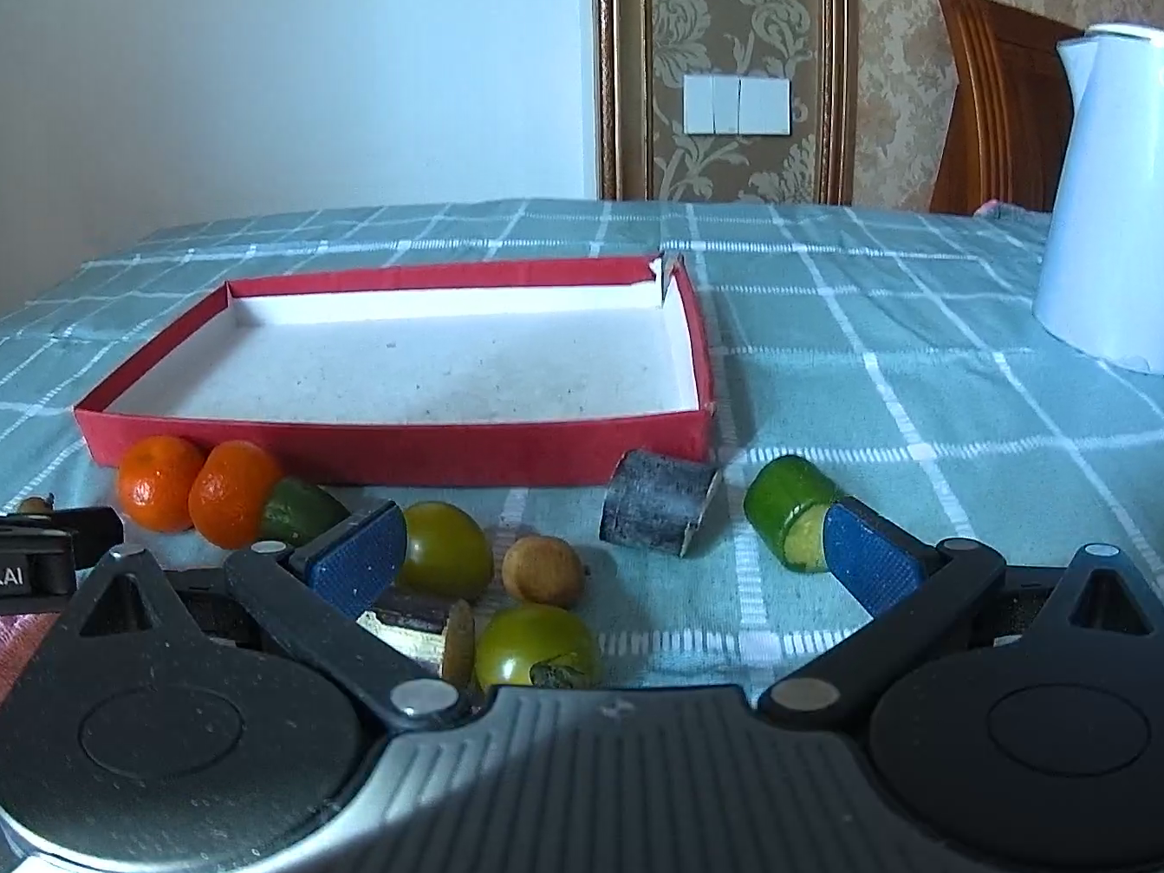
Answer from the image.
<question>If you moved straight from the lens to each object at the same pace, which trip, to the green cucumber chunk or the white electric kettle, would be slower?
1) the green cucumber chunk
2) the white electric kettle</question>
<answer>2)</answer>
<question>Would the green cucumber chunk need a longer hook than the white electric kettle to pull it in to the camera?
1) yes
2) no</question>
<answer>2)</answer>
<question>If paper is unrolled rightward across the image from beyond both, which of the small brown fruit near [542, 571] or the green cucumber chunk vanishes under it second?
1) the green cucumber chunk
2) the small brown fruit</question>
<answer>1)</answer>
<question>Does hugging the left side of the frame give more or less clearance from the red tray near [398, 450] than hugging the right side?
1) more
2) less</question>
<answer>2)</answer>
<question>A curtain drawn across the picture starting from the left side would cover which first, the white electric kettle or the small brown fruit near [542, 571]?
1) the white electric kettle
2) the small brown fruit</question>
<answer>2)</answer>
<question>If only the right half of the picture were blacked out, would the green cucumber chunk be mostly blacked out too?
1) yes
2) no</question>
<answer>1)</answer>
